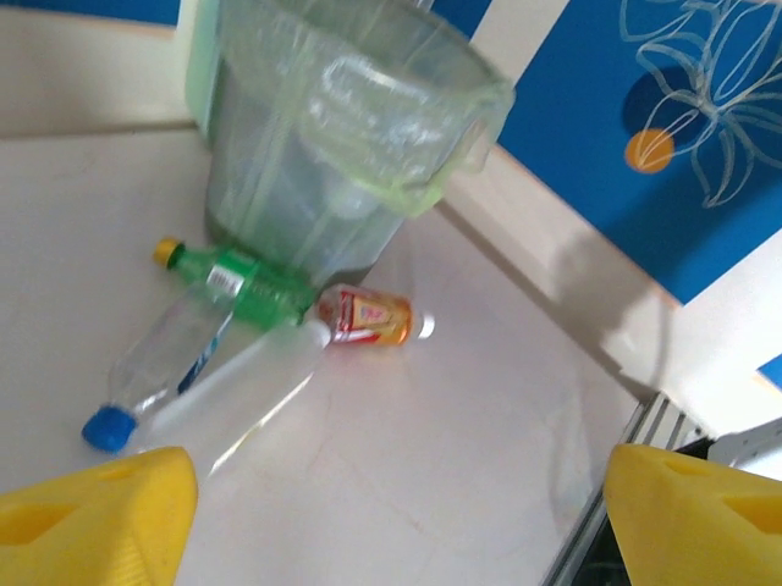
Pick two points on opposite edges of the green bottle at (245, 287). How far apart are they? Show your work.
True span ≈ 15.7 cm
Endpoints: (157, 245), (302, 315)
Apparent span = sqrt((302 - 157)^2 + (315 - 245)^2) = 161 px
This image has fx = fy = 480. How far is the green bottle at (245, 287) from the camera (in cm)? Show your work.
Depth = focal length * true span / apparent span = 480 * 15.7 / 161 = 46.8 cm
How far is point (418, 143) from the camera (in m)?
0.386
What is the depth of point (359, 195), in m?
0.444
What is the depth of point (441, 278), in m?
0.699
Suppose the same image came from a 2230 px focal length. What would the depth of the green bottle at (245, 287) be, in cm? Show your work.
Depth = focal length * true span / apparent span = 2230 * 15.7 / 161 = 217.5 cm
